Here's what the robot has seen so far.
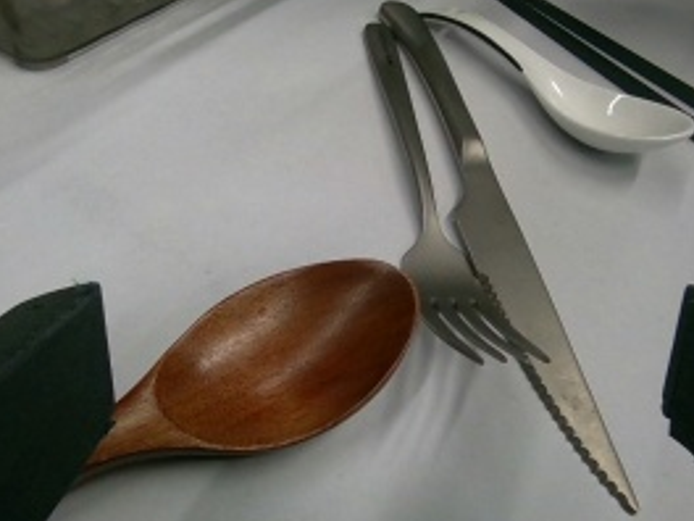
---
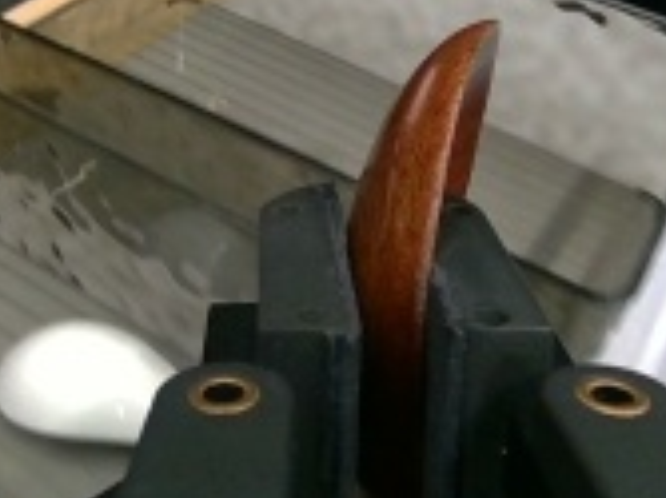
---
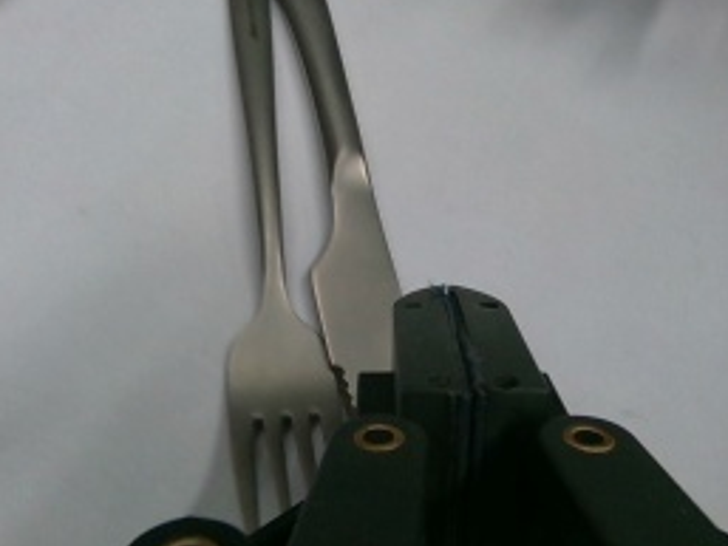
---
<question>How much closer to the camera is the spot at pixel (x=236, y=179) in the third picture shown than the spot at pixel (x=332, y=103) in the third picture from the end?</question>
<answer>5.5 cm</answer>
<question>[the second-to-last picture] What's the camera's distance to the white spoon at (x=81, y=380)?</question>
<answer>Around 25.5 cm</answer>
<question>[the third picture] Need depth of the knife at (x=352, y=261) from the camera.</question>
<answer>Around 15.2 cm</answer>
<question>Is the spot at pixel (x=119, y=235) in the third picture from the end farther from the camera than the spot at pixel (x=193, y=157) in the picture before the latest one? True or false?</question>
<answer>False</answer>
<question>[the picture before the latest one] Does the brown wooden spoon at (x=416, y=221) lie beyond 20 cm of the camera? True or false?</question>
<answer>False</answer>
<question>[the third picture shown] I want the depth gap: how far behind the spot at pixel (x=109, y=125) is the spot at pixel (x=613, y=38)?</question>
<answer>Around 6.0 cm</answer>
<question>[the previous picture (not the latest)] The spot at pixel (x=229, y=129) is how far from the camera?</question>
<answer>Around 25.1 cm</answer>
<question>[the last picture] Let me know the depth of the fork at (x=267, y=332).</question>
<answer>Around 14.0 cm</answer>
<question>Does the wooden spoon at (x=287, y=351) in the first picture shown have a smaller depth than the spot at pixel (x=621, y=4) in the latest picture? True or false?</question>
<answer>True</answer>
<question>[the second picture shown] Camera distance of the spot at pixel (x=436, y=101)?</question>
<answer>Around 9.7 cm</answer>
